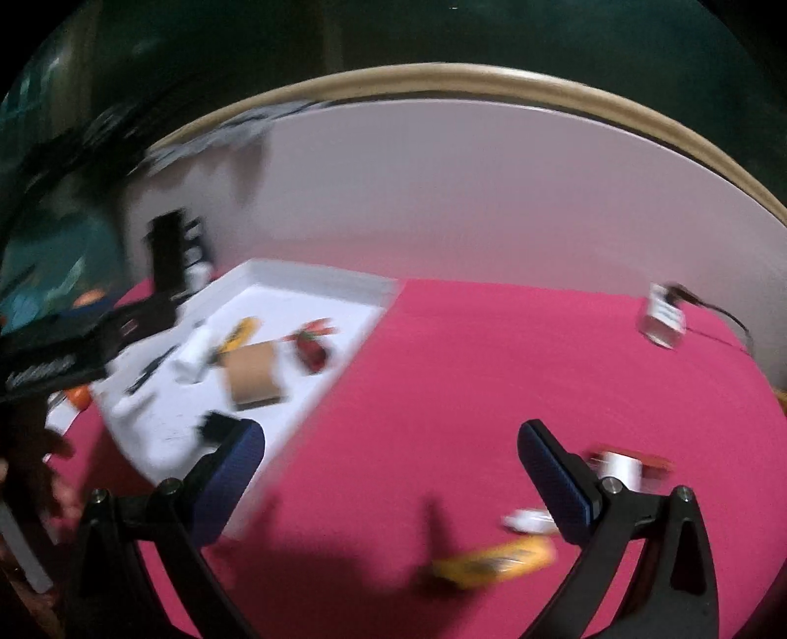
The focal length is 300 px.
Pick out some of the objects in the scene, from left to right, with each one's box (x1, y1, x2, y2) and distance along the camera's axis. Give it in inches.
- white tray: [92, 260, 396, 484], 8.5 in
- black plastic part: [126, 345, 180, 395], 11.0 in
- black plastic part: [147, 209, 187, 299], 14.1 in
- white plastic object: [172, 324, 217, 384], 10.2 in
- white plastic object: [185, 261, 213, 294], 15.9 in
- brown cardboard piece: [220, 341, 281, 407], 9.0 in
- dark red object: [295, 330, 329, 374], 10.9 in
- white plastic object: [502, 509, 558, 535], 5.7 in
- white plastic object: [598, 451, 642, 492], 5.8 in

